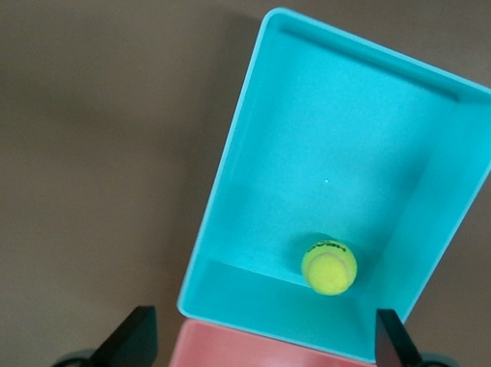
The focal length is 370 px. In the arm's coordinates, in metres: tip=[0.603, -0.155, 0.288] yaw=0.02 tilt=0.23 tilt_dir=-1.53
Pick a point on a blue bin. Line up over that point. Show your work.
Blue bin: at (363, 146)
Spot straight below the gripper: (280, 147)
Offset right in the picture ≈ 0.097 m
Offset up in the picture ≈ -0.001 m
Picture right, in the arm's axes = (cos(yaw), sin(yaw)) = (cos(0.02), sin(0.02)) = (1.000, 0.020)
Picture up, in the arm's axes = (-sin(yaw), cos(yaw)) = (-0.020, 1.000)
Move = offset right * picture right + offset up * picture up = 0.097 * (1.000, 0.020) + (-0.001) * (-0.020, 1.000) = (0.097, 0.001) m
New position = tip + move = (0.603, -0.155) + (0.097, 0.001) = (0.700, -0.154) m
Distance to move = sqrt(0.097^2 + 0.001^2) = 0.097 m
Lined up to begin with (within 0.02 m)? 0.097 >= 0.02, so no
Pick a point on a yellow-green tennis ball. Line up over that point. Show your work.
Yellow-green tennis ball: at (328, 264)
Spot straight below the gripper: (280, 147)
Offset right in the picture ≈ 0.054 m
Offset up in the picture ≈ -0.128 m
Picture right, in the arm's axes = (cos(yaw), sin(yaw)) = (cos(0.02), sin(0.02)) = (1.000, 0.020)
Picture up, in the arm's axes = (-sin(yaw), cos(yaw)) = (-0.020, 1.000)
Move = offset right * picture right + offset up * picture up = 0.054 * (1.000, 0.020) + (-0.128) * (-0.020, 1.000) = (0.057, -0.127) m
New position = tip + move = (0.603, -0.155) + (0.057, -0.127) = (0.660, -0.282) m
Distance to move = sqrt(0.057^2 + (-0.127)^2) = 0.139 m
Lined up to begin with (within 0.02 m)? 0.139 >= 0.02, so no
